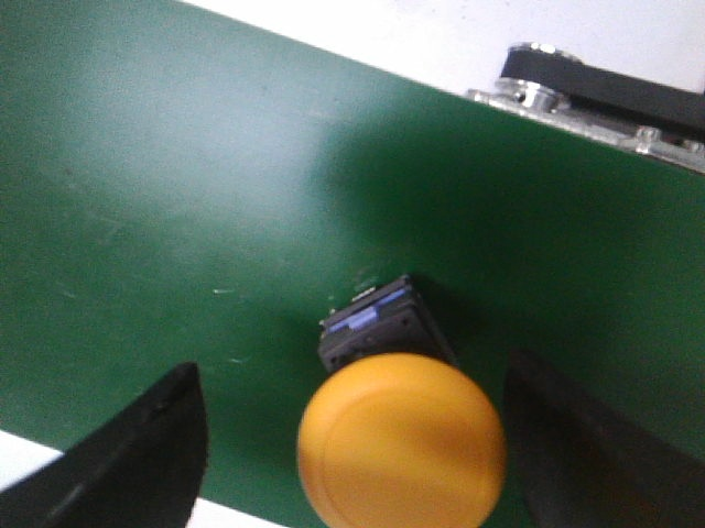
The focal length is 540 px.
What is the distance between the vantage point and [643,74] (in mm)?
221

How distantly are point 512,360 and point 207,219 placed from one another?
0.102 metres

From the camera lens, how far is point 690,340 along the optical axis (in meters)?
0.168

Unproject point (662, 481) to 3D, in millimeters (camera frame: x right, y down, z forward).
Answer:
(39, 29, 68)

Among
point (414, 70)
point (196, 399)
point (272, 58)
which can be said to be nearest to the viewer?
point (196, 399)

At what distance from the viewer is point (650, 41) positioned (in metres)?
0.220

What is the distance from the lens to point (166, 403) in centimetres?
9.4

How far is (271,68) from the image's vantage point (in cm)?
16.2

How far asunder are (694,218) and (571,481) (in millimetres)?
111

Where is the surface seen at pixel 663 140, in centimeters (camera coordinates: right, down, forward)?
(10.1, -3.6, 17.6)

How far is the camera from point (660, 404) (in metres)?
0.171

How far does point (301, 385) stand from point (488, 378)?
60 millimetres

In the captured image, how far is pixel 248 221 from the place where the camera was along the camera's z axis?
16.8 cm

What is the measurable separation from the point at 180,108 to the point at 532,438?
13.2 centimetres

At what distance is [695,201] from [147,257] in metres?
0.167

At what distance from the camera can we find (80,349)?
0.176 metres

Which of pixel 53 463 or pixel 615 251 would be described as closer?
pixel 53 463

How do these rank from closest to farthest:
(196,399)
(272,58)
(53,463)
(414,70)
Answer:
(53,463) → (196,399) → (272,58) → (414,70)

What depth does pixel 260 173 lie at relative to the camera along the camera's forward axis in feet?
0.545

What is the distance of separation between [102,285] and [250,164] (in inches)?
2.41

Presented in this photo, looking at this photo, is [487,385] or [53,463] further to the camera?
[487,385]

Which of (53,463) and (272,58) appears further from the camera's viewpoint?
(272,58)

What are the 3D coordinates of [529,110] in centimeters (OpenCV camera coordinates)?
(5.4, -4.2, 16.3)
